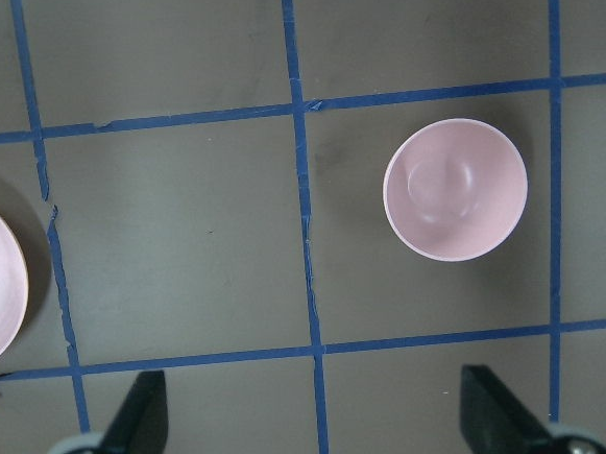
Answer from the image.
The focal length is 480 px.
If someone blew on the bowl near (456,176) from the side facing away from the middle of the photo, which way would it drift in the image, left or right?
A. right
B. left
B
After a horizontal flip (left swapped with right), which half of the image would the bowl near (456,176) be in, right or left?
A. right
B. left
B
